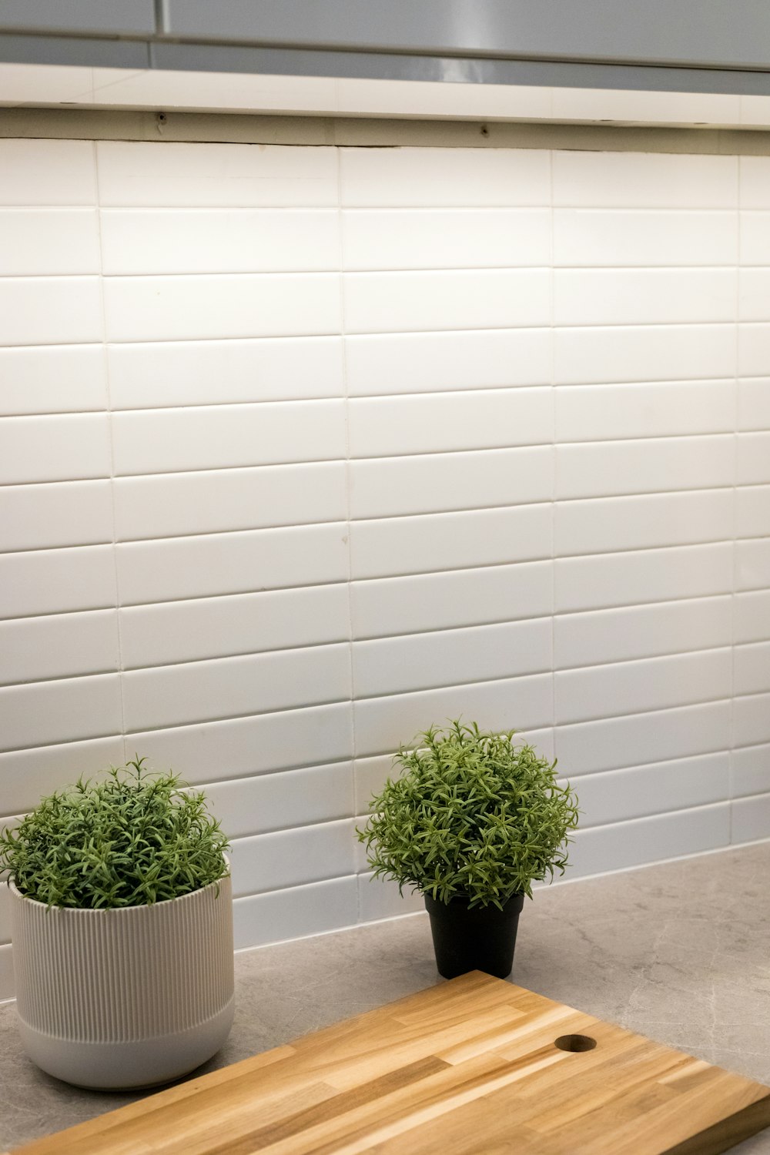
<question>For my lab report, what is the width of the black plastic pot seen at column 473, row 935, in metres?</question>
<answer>0.06</answer>
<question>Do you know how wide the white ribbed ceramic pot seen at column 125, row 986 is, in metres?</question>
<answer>0.15</answer>
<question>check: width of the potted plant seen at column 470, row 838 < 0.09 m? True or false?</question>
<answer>false</answer>
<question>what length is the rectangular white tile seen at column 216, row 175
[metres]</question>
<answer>0.18</answer>
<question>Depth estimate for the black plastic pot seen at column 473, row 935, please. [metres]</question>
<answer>1.45</answer>
